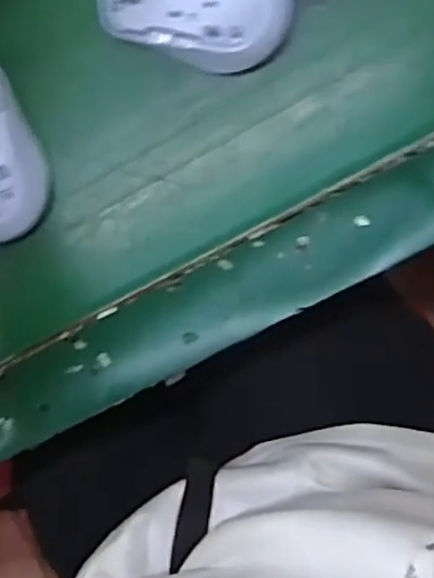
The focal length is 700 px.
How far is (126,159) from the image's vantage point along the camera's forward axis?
1.369ft

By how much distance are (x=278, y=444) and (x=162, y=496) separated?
0.095 m

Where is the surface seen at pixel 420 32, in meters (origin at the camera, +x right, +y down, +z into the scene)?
(0.113, -0.142, 0.386)

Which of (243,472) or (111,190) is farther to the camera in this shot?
(243,472)

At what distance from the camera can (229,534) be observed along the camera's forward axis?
473mm

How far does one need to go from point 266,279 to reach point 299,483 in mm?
171

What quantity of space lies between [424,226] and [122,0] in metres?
0.205

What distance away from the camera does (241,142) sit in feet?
1.323

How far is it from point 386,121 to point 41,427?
10.70 inches

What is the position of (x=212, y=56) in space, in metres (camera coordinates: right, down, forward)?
(-0.002, -0.123, 0.372)

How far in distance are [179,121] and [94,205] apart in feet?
0.234

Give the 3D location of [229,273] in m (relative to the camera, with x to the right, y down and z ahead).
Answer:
(0.007, -0.009, 0.404)

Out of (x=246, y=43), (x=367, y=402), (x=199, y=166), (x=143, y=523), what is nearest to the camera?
(x=246, y=43)

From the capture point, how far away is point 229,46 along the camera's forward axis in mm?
368

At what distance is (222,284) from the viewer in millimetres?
405

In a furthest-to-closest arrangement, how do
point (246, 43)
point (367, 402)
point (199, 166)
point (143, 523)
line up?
1. point (367, 402)
2. point (143, 523)
3. point (199, 166)
4. point (246, 43)

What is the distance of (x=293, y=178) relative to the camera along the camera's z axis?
40.0 centimetres

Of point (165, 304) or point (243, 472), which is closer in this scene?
point (165, 304)

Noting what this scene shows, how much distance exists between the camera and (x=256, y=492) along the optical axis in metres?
0.499

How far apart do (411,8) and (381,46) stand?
2.6 centimetres

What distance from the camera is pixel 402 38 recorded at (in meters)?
0.387

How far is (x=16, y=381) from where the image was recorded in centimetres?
43.7

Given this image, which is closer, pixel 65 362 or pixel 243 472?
pixel 65 362
